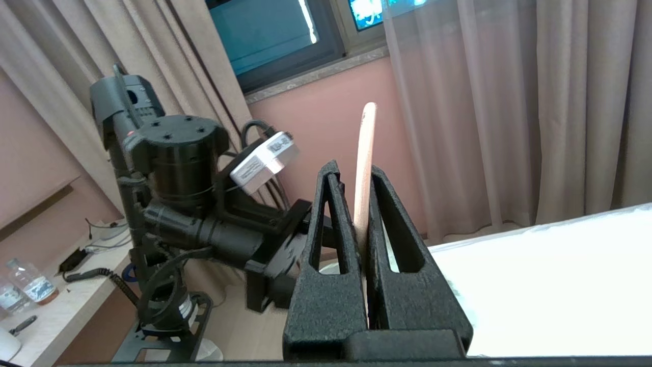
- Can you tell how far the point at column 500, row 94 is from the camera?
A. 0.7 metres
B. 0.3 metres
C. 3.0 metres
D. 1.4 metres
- D
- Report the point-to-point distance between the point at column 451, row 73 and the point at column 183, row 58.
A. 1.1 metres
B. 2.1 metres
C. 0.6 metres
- A
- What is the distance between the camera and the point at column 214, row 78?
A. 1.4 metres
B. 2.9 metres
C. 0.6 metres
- A
